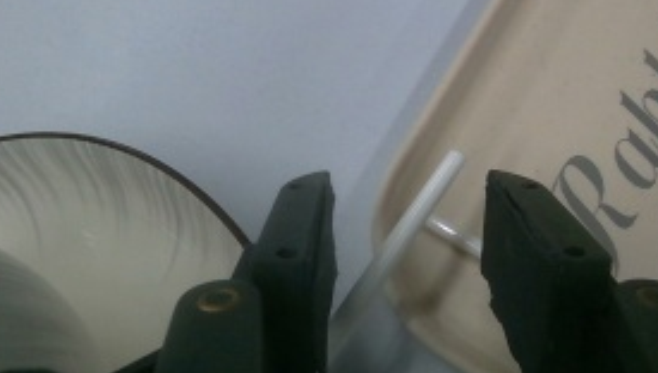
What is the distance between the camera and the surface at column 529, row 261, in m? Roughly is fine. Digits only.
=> 0.08
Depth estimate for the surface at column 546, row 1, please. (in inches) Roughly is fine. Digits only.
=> 6
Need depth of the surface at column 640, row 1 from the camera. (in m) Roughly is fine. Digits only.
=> 0.13
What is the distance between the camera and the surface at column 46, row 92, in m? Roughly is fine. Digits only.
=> 0.18
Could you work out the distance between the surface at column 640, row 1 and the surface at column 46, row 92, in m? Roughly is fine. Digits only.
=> 0.19
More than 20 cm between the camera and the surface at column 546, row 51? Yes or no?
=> No.
